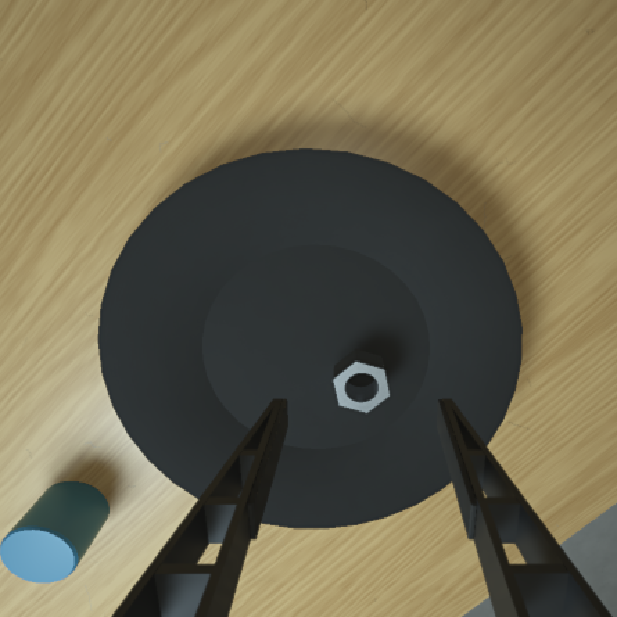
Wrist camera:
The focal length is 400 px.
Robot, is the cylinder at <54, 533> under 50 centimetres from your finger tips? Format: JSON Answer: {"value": true}
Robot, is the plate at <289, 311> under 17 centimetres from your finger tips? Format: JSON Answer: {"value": true}
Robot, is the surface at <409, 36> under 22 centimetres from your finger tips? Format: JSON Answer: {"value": true}
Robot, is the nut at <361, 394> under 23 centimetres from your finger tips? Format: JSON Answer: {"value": true}
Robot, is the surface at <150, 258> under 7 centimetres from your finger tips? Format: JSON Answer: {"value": false}
